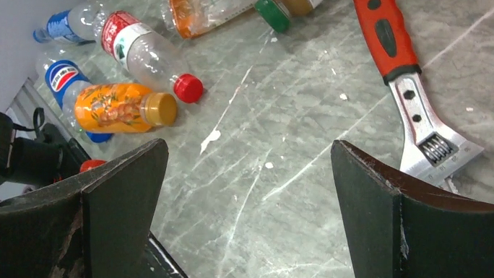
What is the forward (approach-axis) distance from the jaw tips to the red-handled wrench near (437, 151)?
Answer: 3.7 cm
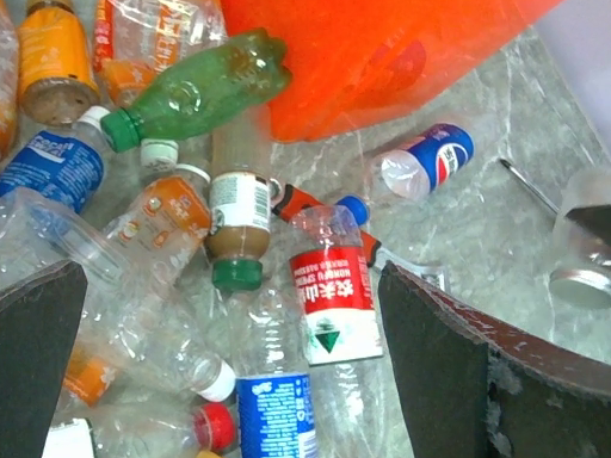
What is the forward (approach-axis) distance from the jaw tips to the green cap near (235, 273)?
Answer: 13.8 cm
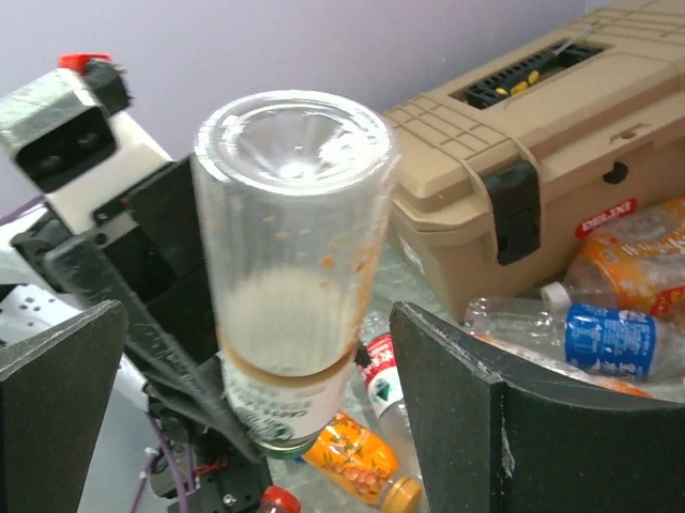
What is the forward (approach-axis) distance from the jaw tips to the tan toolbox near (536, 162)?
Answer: 27.0 cm
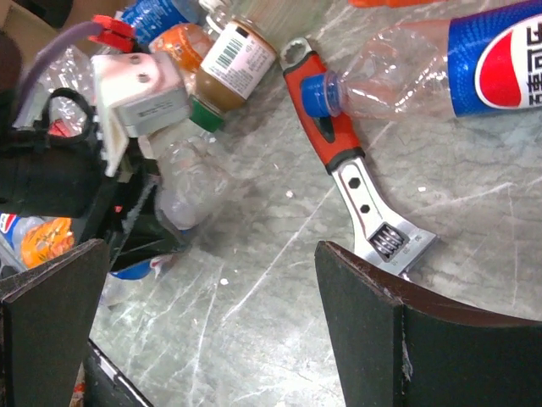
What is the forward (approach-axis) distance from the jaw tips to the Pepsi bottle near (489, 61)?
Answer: 9.0 cm
